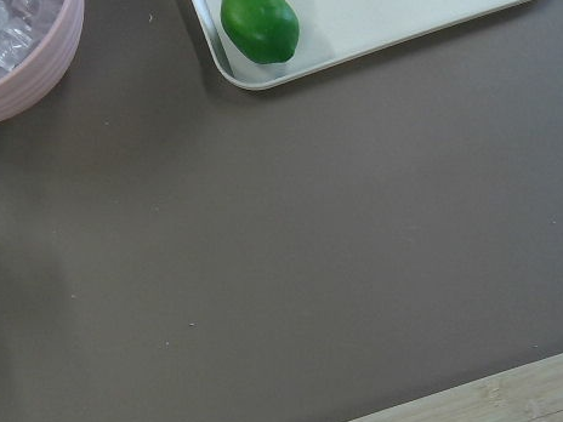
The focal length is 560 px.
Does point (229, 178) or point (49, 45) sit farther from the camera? point (229, 178)
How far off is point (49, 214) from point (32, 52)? approximately 11.7 centimetres
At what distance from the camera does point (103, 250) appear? approximately 42.3 centimetres
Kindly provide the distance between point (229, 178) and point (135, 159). approximately 7.6 centimetres
